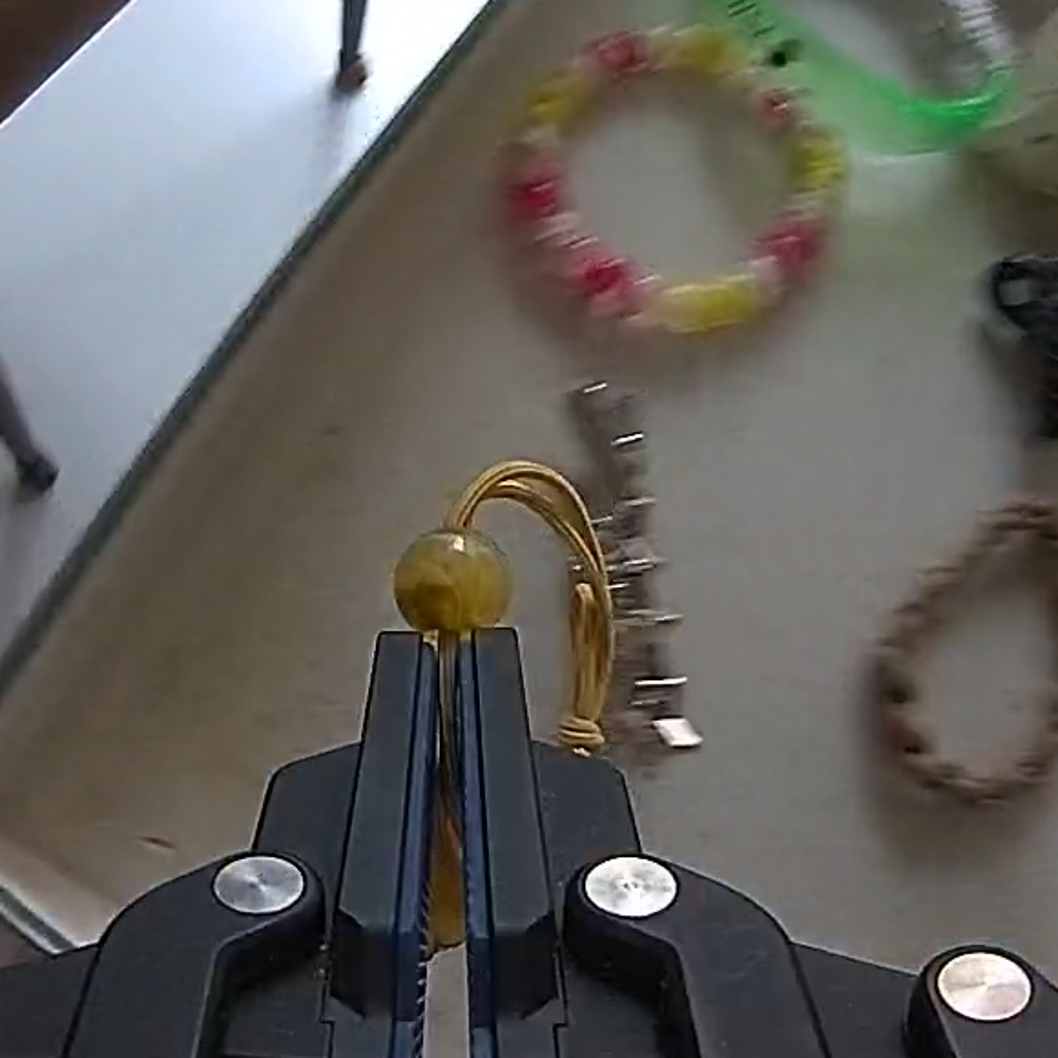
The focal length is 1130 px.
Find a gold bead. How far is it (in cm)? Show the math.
Location: (453, 579)
Edges: (393, 582), (511, 582)
Span in the image = 511 − 393 = 118 px
True span ≈ 1.4 cm
Depth = focal length × true span / span in the image = 1130 × 1.4 / 118 = 13.4 cm
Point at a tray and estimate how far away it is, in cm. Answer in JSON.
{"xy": [827, 447], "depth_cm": 19.8}
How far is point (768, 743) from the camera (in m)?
0.175
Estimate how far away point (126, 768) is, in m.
0.158
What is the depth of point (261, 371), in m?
0.166
